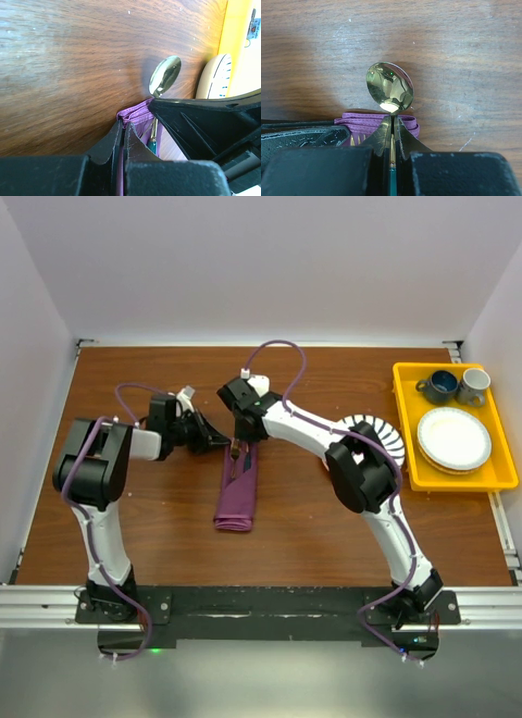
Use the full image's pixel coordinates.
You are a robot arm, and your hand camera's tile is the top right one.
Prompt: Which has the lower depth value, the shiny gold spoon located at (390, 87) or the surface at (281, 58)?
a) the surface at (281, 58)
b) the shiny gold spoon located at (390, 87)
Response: b

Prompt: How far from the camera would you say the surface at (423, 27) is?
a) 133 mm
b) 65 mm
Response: a

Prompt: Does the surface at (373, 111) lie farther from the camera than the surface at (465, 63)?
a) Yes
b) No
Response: a

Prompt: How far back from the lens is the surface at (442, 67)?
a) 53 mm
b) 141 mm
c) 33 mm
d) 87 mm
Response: b

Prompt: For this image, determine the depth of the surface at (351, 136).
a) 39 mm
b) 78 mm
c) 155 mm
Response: c

